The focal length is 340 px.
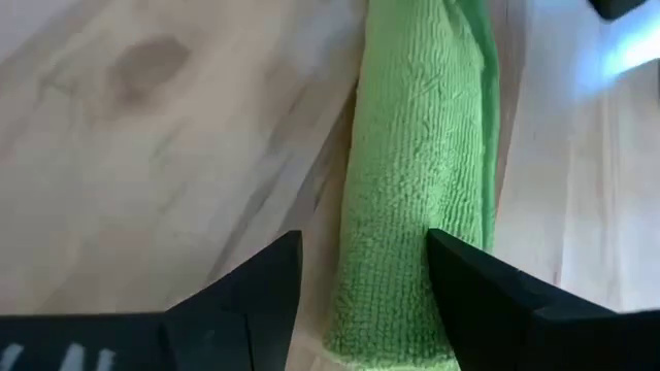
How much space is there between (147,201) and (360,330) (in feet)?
0.244

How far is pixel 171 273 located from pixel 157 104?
5.6cm

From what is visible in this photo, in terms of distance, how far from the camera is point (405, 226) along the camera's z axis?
0.355 ft

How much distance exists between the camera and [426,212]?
11.2cm

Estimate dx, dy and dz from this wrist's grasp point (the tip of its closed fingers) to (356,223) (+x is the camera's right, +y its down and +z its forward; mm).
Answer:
(-3, -7, 2)

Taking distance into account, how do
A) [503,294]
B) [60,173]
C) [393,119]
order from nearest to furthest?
[503,294], [60,173], [393,119]

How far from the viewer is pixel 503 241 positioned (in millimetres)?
156

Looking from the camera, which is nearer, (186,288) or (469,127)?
(186,288)

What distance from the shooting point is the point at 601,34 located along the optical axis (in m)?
0.282

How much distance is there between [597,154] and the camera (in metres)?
0.216

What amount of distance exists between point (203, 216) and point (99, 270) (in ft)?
0.101

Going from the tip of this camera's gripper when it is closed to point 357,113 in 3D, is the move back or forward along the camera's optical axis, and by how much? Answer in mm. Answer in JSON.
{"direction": "forward", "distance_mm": 23}

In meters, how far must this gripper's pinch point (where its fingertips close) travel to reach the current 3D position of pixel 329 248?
0.016

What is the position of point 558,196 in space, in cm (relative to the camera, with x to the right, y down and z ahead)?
(12.6, 0.5, 18.4)

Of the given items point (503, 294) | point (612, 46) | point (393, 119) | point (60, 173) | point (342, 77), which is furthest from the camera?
point (612, 46)

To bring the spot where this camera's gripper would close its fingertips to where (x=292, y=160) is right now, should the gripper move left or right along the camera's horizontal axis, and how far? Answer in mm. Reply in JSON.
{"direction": "left", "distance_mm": 25}

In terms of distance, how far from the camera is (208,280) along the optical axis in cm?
10.1

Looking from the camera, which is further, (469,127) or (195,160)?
(469,127)

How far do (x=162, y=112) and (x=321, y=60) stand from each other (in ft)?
0.231

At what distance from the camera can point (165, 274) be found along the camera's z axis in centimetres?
9.7

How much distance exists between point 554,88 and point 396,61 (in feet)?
0.504

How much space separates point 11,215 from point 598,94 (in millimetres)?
331

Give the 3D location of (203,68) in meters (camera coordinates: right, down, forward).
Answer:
(-0.048, -0.044, 0.124)

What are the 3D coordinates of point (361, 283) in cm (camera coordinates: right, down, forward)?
(0.9, 3.0, 10.2)

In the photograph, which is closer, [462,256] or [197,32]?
[462,256]

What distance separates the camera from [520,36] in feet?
0.744

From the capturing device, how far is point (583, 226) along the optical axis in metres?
0.185
